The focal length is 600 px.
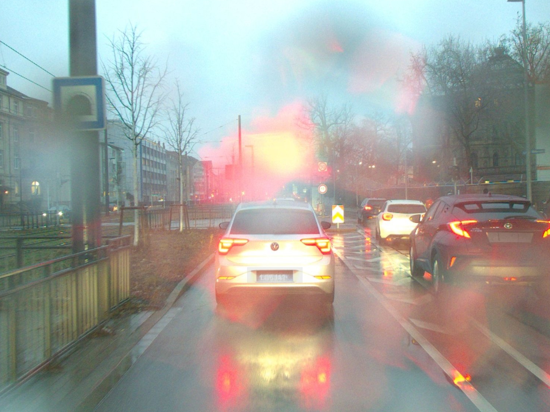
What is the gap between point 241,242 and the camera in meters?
7.92

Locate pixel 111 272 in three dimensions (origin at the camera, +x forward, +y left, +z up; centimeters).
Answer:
(720, 194, -75)

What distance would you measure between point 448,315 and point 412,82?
54.9 meters

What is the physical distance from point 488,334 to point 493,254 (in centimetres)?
102

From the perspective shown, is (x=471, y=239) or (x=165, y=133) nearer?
(x=165, y=133)

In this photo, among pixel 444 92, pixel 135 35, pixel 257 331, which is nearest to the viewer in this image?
pixel 135 35

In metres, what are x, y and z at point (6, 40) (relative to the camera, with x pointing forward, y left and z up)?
(6.67, 2.95, 1.73)

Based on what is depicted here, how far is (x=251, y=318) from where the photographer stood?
760 cm

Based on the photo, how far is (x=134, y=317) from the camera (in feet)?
25.0

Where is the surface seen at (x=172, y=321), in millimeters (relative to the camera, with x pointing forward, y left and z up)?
(7354, 1242, -1334)

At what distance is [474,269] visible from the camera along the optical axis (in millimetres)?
8142

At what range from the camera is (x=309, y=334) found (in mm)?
7781

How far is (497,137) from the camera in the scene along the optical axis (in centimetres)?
806

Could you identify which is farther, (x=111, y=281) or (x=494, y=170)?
(x=494, y=170)

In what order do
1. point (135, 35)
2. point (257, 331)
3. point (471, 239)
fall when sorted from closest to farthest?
point (135, 35)
point (257, 331)
point (471, 239)

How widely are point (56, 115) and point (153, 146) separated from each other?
1.14m

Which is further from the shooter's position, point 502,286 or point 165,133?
point 502,286

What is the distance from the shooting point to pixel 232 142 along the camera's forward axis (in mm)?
7472

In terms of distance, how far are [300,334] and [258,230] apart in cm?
138

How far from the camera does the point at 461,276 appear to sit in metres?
8.17

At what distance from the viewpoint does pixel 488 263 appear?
805 centimetres

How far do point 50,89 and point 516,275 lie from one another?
20.7 ft

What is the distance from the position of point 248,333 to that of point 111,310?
5.66 ft
